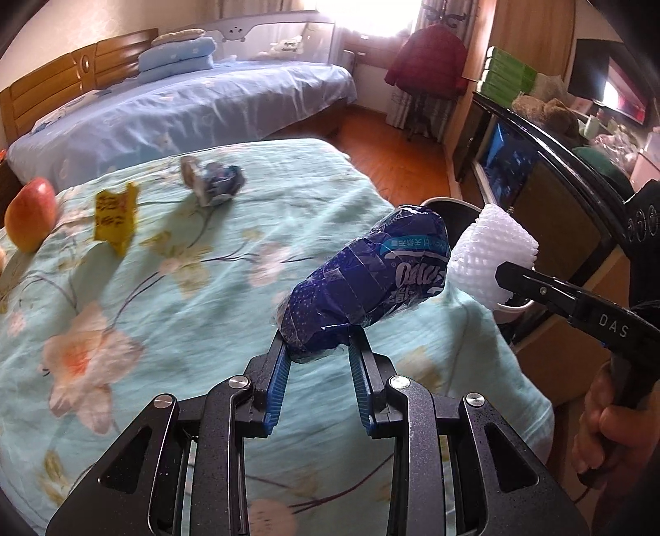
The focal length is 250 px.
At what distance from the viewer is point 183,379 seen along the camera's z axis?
0.421ft

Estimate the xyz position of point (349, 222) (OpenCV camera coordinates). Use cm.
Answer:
(2.9, -4.5, 23.1)

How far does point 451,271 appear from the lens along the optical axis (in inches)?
6.65

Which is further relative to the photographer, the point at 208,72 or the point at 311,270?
the point at 208,72

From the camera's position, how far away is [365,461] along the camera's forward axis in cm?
10.9

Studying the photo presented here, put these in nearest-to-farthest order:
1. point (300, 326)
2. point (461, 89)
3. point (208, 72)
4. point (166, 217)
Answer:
point (300, 326) < point (166, 217) < point (208, 72) < point (461, 89)

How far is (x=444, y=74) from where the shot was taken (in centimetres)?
133.5

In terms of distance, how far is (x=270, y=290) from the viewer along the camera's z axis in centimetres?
17.4

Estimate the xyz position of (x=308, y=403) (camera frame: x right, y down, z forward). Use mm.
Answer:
(-5, 75, 130)

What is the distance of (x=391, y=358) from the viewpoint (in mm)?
153

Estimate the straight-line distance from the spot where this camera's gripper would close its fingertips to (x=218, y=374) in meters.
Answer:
0.06

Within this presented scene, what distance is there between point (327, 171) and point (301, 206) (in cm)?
8.0

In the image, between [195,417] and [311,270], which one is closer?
[195,417]

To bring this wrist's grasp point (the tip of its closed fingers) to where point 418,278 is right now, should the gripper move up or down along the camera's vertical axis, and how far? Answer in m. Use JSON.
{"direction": "up", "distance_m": 0.031}

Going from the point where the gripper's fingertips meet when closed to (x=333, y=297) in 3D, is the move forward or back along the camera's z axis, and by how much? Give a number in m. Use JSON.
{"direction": "back", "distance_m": 0.023}

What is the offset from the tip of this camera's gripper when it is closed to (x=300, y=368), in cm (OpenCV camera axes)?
(-1.0, 2.3, 1.4)

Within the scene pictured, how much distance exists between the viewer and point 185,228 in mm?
211

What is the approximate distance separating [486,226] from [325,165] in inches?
8.28

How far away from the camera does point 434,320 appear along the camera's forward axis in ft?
0.55

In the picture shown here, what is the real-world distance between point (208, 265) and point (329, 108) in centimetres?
140.3

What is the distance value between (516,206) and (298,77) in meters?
0.97

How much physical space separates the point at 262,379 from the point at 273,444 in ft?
0.21

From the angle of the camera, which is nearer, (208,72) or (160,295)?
(160,295)

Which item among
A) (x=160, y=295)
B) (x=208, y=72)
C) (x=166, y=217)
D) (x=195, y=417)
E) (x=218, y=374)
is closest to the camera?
(x=195, y=417)

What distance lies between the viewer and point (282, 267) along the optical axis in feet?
0.62

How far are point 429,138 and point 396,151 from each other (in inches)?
28.30

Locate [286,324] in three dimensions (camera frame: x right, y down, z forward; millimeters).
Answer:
(-14, 23, 107)
